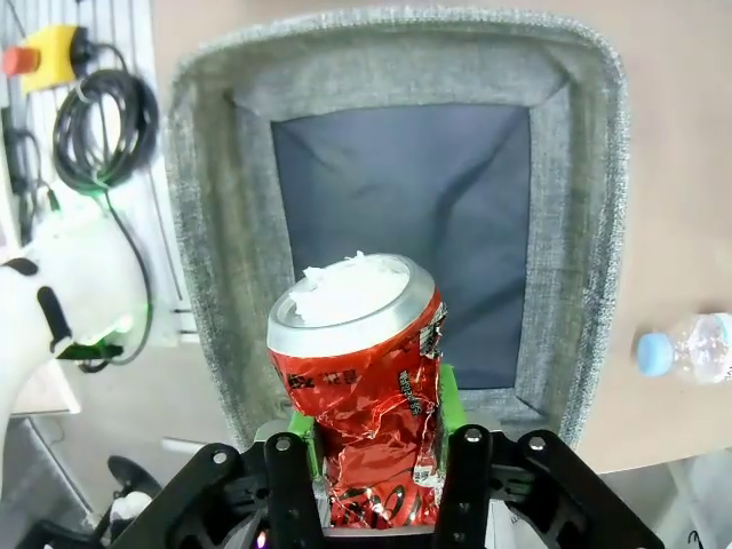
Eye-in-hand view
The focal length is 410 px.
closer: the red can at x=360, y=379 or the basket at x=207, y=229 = the red can
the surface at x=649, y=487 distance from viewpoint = 123.9 cm
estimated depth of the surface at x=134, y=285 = 44.3 cm
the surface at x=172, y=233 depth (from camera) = 44.9 cm
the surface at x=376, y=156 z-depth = 24.9 cm
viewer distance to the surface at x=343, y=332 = 11.2 cm
